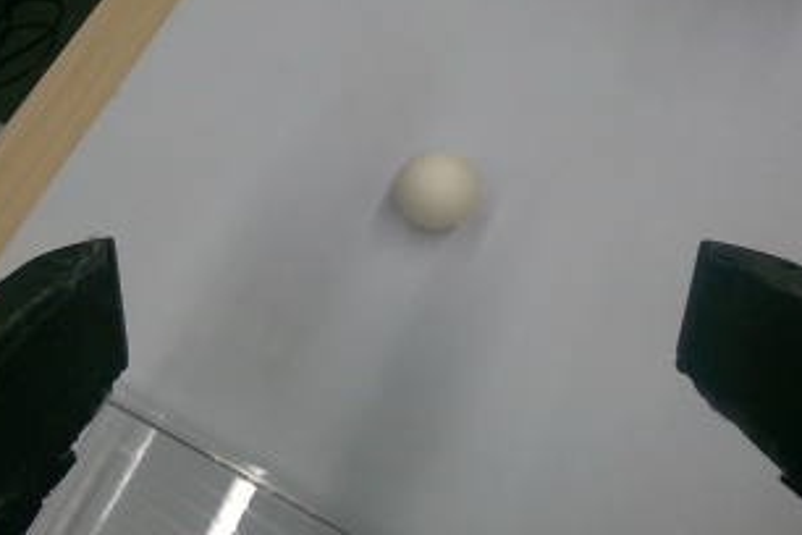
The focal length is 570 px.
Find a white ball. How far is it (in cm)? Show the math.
Position in the image: (433, 192)
Edge pixels: (436, 150), (436, 229)
Apparent size = 229 - 150 = 79 px
Physical size ≈ 3.9 cm
Depth = focal length * physical size / apparent size = 570 * 3.9 / 79 = 28.1 cm
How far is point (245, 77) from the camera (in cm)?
37.8
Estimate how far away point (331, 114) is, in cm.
35.1
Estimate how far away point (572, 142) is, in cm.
30.9
